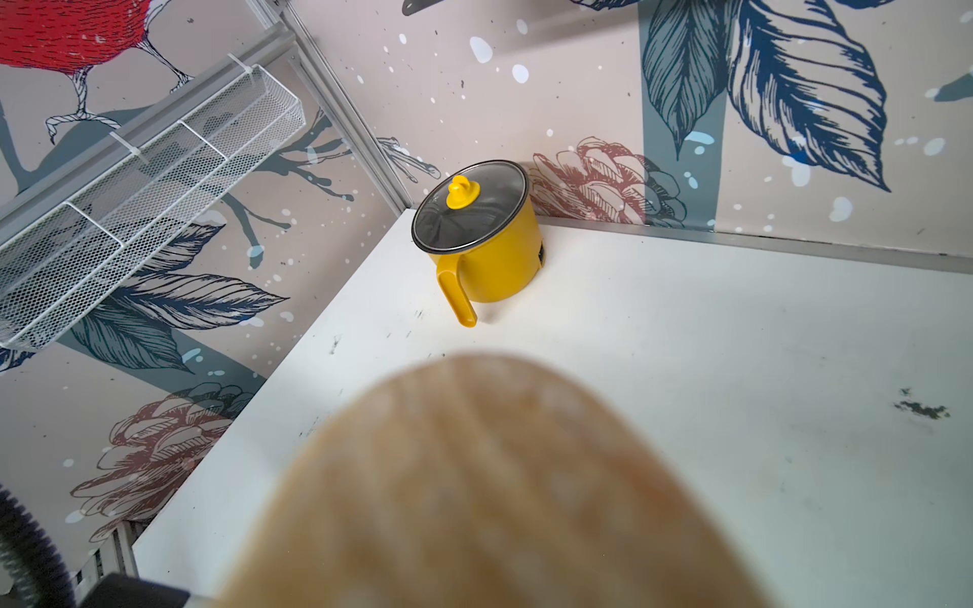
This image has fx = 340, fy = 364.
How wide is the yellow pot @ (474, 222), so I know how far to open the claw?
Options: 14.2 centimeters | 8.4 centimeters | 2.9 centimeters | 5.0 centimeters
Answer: 14.2 centimeters
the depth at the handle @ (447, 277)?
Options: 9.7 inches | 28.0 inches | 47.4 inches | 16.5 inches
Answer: 16.5 inches
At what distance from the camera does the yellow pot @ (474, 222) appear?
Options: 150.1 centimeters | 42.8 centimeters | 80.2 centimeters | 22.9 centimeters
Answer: 42.8 centimeters
